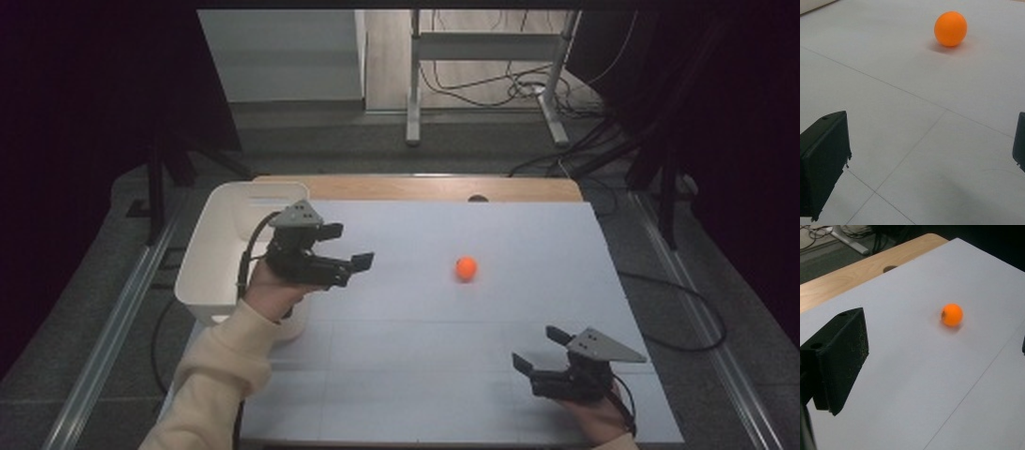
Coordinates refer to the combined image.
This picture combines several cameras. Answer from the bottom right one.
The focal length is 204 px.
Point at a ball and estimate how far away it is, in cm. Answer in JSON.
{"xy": [952, 314], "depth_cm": 35.4}
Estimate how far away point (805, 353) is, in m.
0.068
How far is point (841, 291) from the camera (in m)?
0.434
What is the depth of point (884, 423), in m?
0.256
